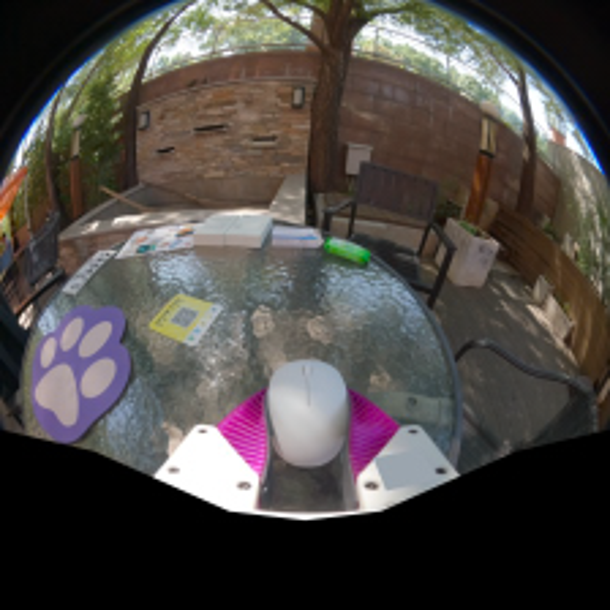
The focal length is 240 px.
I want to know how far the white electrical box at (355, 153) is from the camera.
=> The estimated depth of the white electrical box at (355, 153) from the camera is 101 inches.
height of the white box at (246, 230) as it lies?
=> The white box at (246, 230) stands 1 inch high.
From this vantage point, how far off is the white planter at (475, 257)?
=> The z-distance from the camera to the white planter at (475, 257) is 66 inches.
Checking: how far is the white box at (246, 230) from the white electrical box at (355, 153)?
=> The distance from the white box at (246, 230) to the white electrical box at (355, 153) is 112 inches.
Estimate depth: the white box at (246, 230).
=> The camera depth at the white box at (246, 230) is 19 inches.
